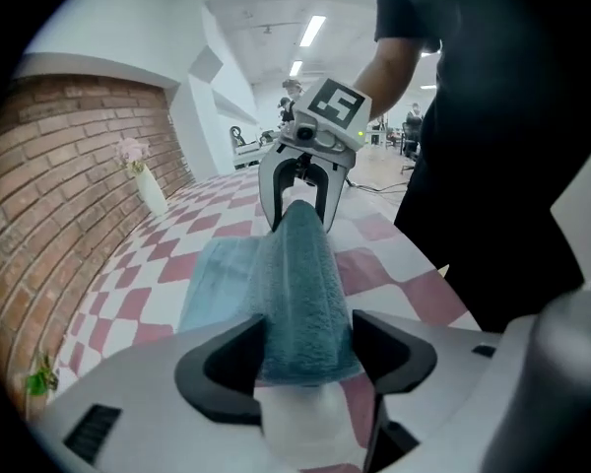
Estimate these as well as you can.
how much deeper in the frame is the surface at 391,212 than the surface at 349,156
Use a full sentence.
Answer:
The front-to-back separation from the surface at 349,156 back to the surface at 391,212 is 1331 mm.
how much deeper in the frame is the surface at 172,243 than the surface at 324,211
Use a full sentence.
Answer:
The front-to-back separation from the surface at 324,211 back to the surface at 172,243 is 113 mm.
please estimate depth for the surface at 191,316
Use a full sentence.
Answer:
From the viewpoint of this photo, the surface at 191,316 is 146 mm away.
distance camera the surface at 290,247
Use a full sentence.
Answer:
Along the camera's viewing axis, the surface at 290,247 is 134 mm out.
How far is the surface at 191,316 from the surface at 290,247? Use a full sentence.
Answer:
The Euclidean distance from the surface at 191,316 to the surface at 290,247 measures 148 mm.
